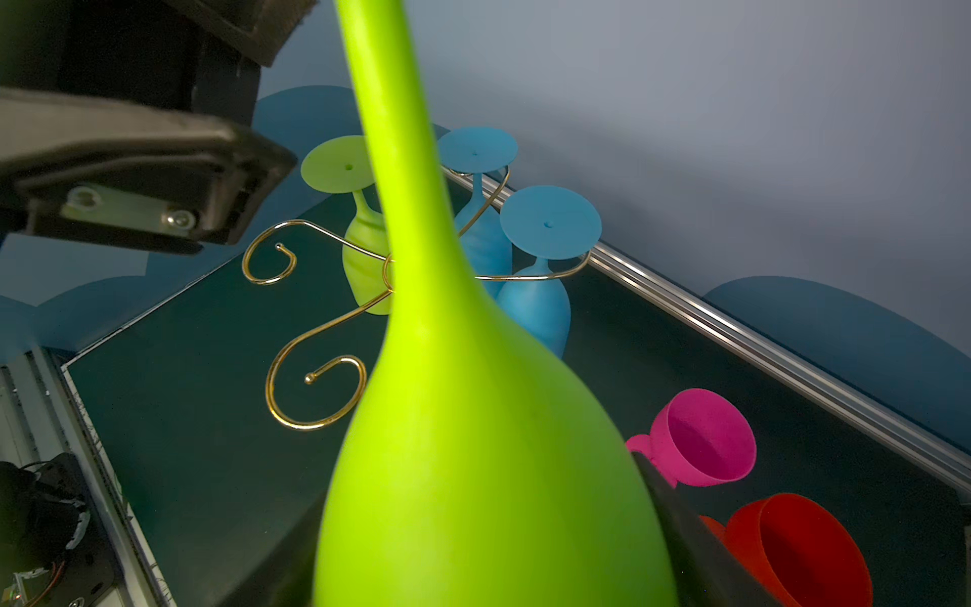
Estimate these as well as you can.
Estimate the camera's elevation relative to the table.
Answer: Approximately 20.6 inches
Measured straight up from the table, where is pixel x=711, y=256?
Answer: Approximately 5.3 inches
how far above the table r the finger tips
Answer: Approximately 16.4 inches
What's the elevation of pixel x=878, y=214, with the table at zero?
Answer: Approximately 10.8 inches
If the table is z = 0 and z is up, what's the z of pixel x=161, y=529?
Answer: Approximately 0.0 inches
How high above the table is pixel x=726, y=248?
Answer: Approximately 6.2 inches
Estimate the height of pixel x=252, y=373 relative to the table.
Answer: Approximately 0.0 inches
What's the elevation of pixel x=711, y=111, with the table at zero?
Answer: Approximately 12.2 inches
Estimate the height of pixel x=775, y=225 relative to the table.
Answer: Approximately 8.5 inches
